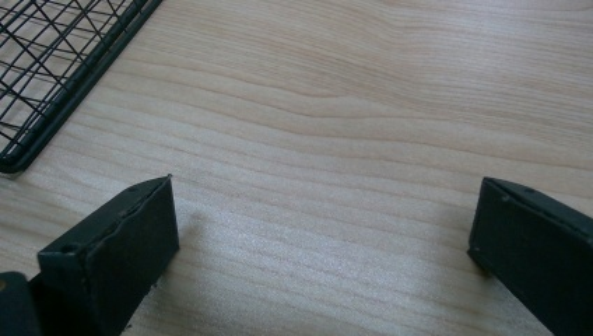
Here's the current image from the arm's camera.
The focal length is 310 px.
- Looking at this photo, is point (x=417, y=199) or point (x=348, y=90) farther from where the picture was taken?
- point (x=348, y=90)
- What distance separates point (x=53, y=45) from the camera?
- 4.4 inches from the camera.
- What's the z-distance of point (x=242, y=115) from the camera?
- I'd estimate 4.6 inches.
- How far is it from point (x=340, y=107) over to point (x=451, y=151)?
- About 1.7 inches apart.
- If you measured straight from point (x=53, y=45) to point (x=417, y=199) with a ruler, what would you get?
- It's about 5.6 inches.
